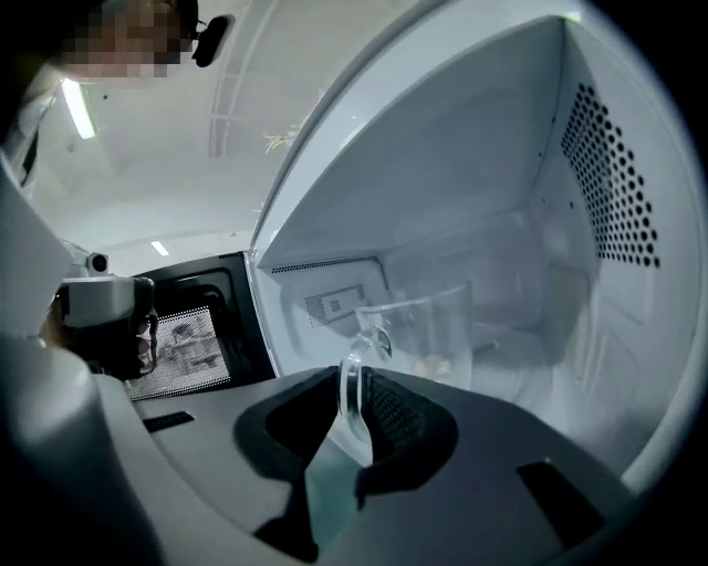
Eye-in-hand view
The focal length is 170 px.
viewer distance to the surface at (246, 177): 2.10 m
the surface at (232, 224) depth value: 2.05 m
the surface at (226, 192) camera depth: 1.94 m
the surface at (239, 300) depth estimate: 0.20 m
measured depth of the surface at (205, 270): 0.17 m
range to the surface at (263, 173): 2.26 m
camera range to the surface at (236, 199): 2.04 m
